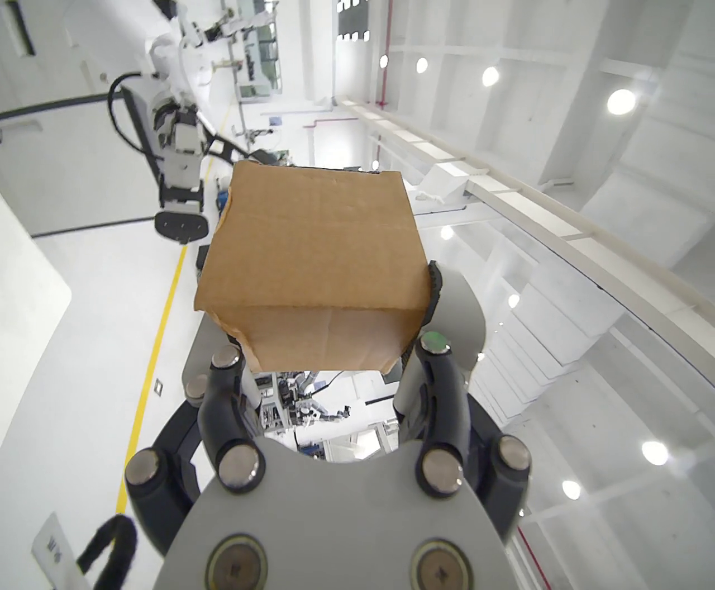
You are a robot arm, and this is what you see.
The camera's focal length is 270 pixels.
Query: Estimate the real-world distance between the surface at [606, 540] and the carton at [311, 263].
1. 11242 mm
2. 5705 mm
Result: 2. 5705 mm
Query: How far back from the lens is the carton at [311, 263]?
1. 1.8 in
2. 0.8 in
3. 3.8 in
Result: 3. 3.8 in
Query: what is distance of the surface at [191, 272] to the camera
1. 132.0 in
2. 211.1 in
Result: 1. 132.0 in
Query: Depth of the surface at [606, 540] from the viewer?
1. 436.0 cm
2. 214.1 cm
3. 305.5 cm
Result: 3. 305.5 cm
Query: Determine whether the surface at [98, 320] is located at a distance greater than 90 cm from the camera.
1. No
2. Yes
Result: 2. Yes
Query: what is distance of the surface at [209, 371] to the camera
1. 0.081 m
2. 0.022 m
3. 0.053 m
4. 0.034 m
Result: 1. 0.081 m
